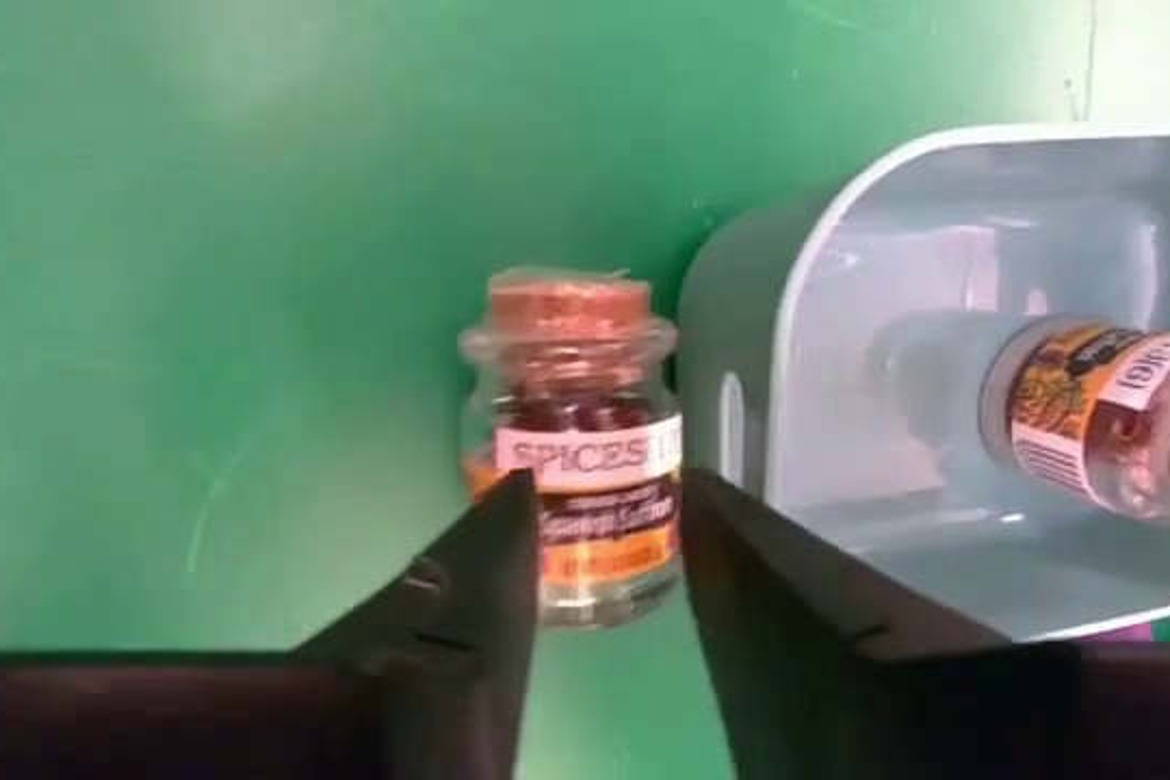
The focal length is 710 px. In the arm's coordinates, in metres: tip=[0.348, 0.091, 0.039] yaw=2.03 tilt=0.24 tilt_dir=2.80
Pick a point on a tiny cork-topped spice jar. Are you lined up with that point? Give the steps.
Tiny cork-topped spice jar: at (573, 488)
Where the gripper would land: (613, 491)
Gap right in the picture ≈ -0.006 m
Gap up in the picture ≈ 0.001 m
Picture right, in the arm's axes = (cos(yaw), sin(yaw)) = (cos(2.03), sin(2.03)) = (-0.443, 0.896)
Picture up, in the arm's axes = (-sin(yaw), cos(yaw)) = (-0.896, -0.443)
Move = gap right × picture right + gap up × picture up = -0.006 × (-0.443, 0.896) + 0.001 × (-0.896, -0.443) = (0.002, -0.006) m
Target = tip + move = (0.348, 0.091) + (0.002, -0.006) = (0.350, 0.085) m
Length of the move = √(0.002² + (-0.006)²) = 0.006 m
Lined up (within 0.02 m)? 0.006 < 0.02, so yes
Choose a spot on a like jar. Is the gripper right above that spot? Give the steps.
Like jar: at (1123, 423)
Where the gripper would land: (613, 491)
Gap right in the picture ≈ 0.110 m
Gap up in the picture ≈ 0.005 m
Picture right, in the arm's axes = (cos(yaw), sin(yaw)) = (cos(2.03), sin(2.03)) = (-0.443, 0.896)
Picture up, in the arm's axes = (-sin(yaw), cos(yaw)) = (-0.896, -0.443)
Move = gap right × picture right + gap up × picture up = 0.110 × (-0.443, 0.896) + 0.005 × (-0.896, -0.443) = (-0.053, 0.096) m
Target = tip + move = (0.348, 0.091) + (-0.053, 0.096) = (0.295, 0.187) m
Length of the move = √((-0.053)² + 0.096²) = 0.110 m
Lined up (within 0.02 m)? 0.110 ≥ 0.02, so no
